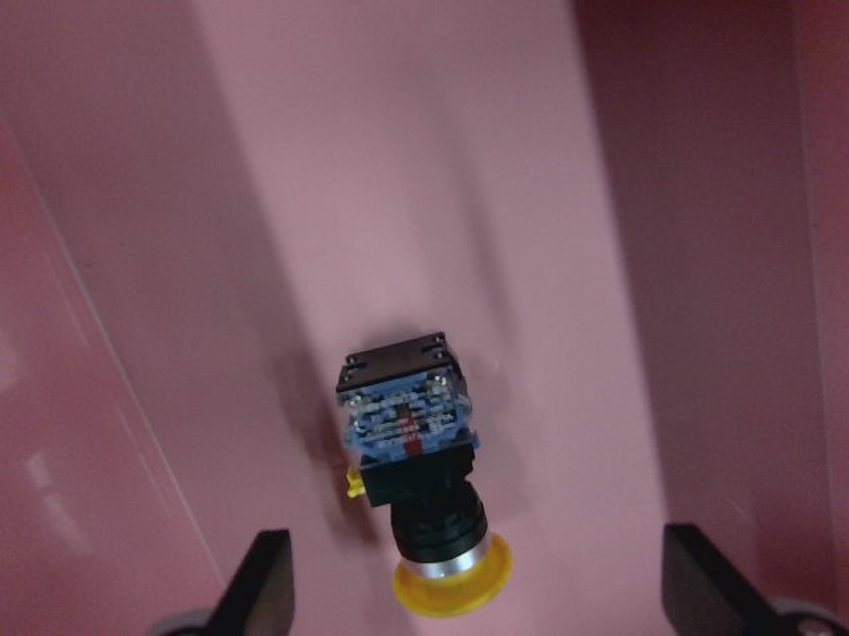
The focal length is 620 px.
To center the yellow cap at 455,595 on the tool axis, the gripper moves 0.4 centimetres left and 2.6 centimetres down.
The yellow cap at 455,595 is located 3.3 centimetres from the end effector's fingertips.
